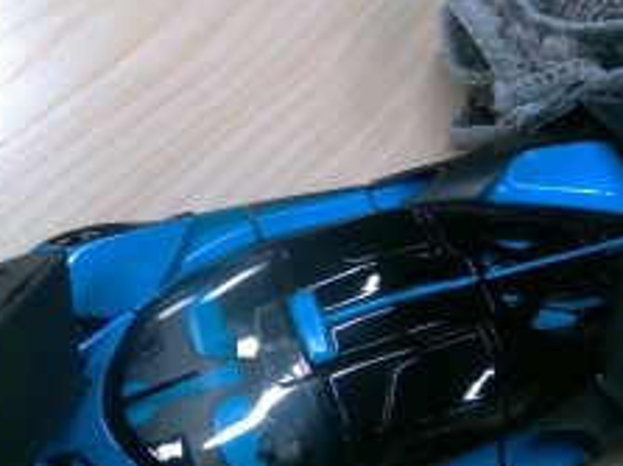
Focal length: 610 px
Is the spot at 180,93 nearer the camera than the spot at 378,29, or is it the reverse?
The spot at 180,93.

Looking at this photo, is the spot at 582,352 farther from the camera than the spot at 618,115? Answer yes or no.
No.

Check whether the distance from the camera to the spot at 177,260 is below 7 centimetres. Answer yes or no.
No.

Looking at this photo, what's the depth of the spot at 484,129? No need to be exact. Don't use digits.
Fifteen centimetres.

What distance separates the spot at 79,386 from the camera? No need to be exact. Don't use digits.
Eight centimetres.

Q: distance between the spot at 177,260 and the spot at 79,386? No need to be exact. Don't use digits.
Two centimetres.

